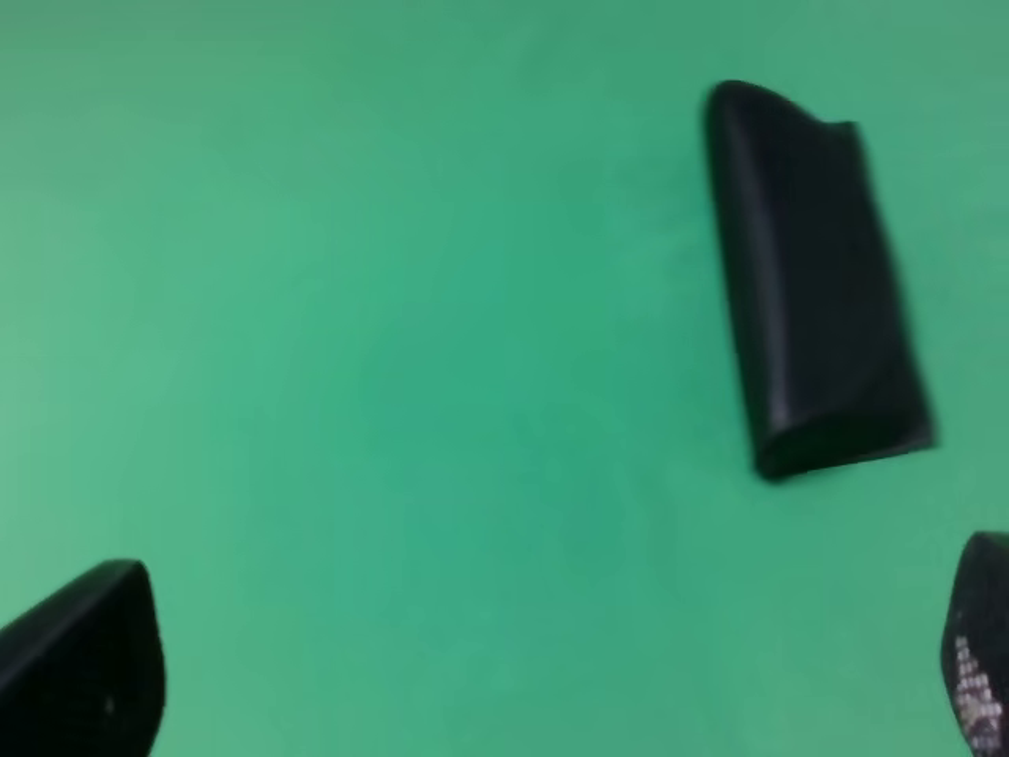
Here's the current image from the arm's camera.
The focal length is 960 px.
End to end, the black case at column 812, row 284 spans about 15.2 cm.
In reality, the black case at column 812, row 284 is 6.5 cm wide.
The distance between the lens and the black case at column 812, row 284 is 35.0 cm.
